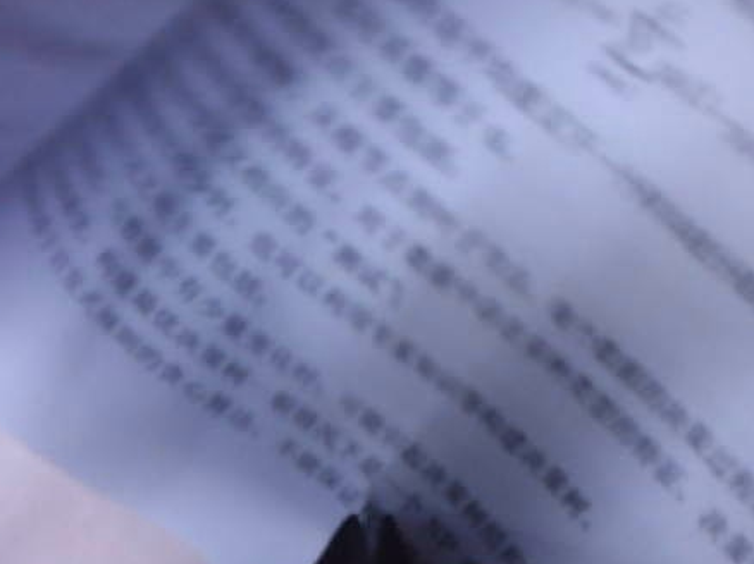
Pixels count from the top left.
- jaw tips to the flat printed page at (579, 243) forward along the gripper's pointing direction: 19 mm.
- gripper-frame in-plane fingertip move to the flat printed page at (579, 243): 24 mm right, 29 mm up.
